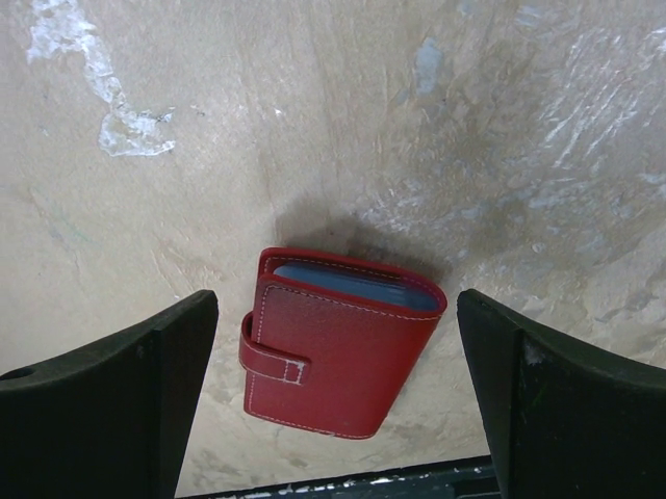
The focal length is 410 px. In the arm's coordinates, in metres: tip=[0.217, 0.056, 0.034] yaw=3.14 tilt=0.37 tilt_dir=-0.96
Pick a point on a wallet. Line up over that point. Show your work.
Wallet: at (336, 332)
Going straight down, the gripper lands at: (339, 290)
Offset right in the picture ≈ -0.001 m
Offset up in the picture ≈ -0.020 m
Picture right, in the arm's axes = (cos(yaw), sin(yaw)) = (cos(3.14), sin(3.14)) = (-1.000, 0.002)
Picture up, in the arm's axes = (-sin(yaw), cos(yaw)) = (-0.002, -1.000)
Move = offset right × picture right + offset up × picture up = -0.001 × (-1.000, 0.002) + (-0.020) × (-0.002, -1.000) = (0.001, 0.020) m
New position = tip + move = (0.217, 0.056) + (0.001, 0.020) = (0.218, 0.076) m
Length of the move = √(0.001² + 0.020²) = 0.02002 m
Lined up already (within 0.02 m)? 0.02002 ≥ 0.02, so no
